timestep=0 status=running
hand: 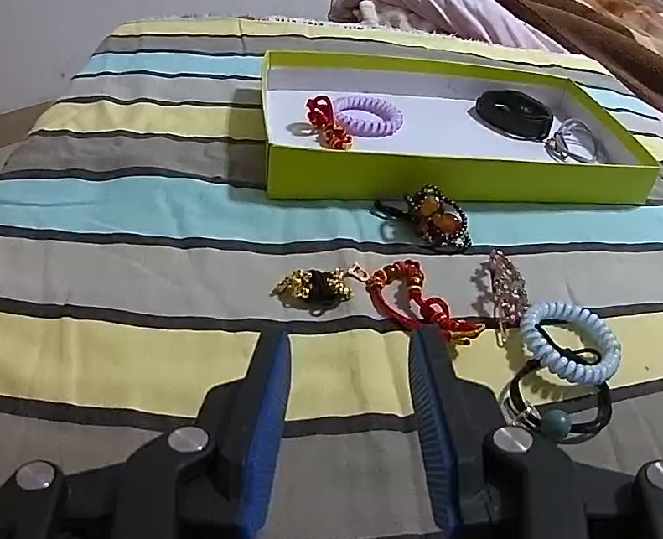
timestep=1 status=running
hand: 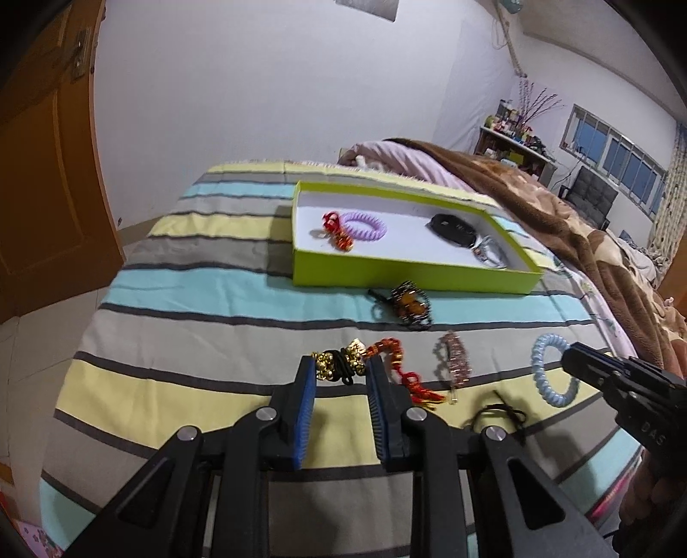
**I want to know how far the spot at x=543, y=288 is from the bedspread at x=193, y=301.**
0.400 meters.

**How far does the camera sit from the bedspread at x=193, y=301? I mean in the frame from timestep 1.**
0.182 meters.

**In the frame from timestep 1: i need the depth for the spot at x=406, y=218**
0.328 meters.

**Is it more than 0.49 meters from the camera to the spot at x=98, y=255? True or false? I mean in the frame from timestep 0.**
False.

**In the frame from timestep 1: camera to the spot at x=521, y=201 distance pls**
0.613 meters.

